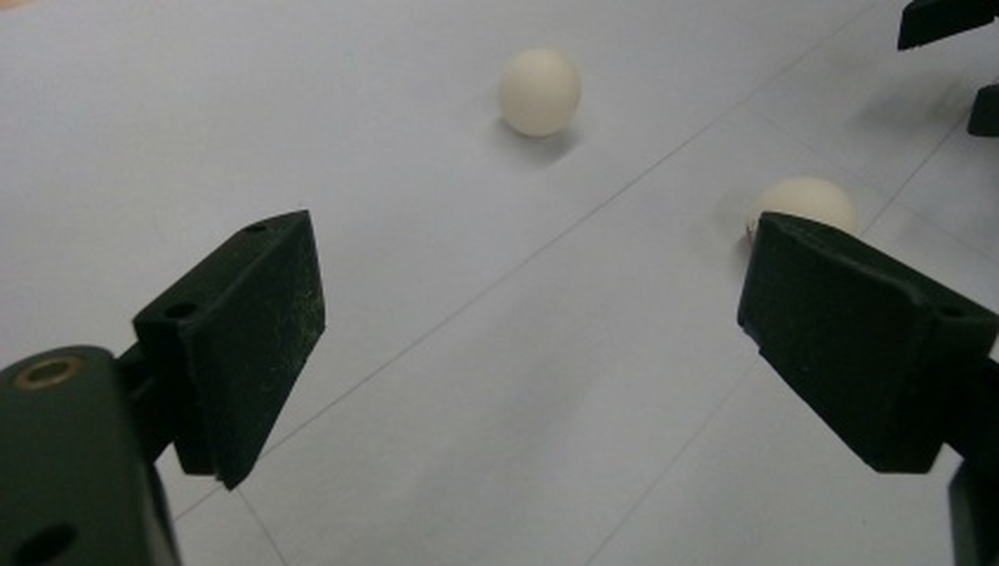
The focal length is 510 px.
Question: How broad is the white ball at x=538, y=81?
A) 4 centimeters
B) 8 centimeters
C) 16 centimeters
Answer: A

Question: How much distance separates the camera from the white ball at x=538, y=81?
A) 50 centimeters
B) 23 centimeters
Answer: B

